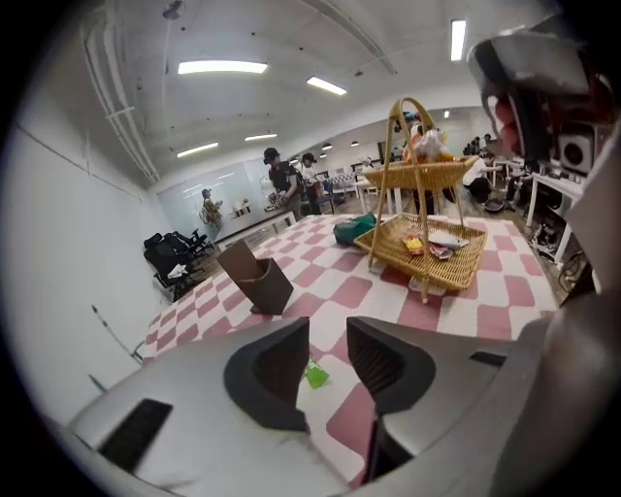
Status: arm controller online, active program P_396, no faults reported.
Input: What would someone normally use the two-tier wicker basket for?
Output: Holding or displaying small items such as snacks or fruit
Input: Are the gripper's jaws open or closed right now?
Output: The jaws are open, with a gap between the two black fingers.
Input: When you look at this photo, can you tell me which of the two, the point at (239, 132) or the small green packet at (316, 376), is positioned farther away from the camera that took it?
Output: point at (239, 132)
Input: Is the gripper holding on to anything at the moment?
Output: No, nothing is clasped in its jaws, though a small green item lies on the table just beyond them.
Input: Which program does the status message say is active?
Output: P_396
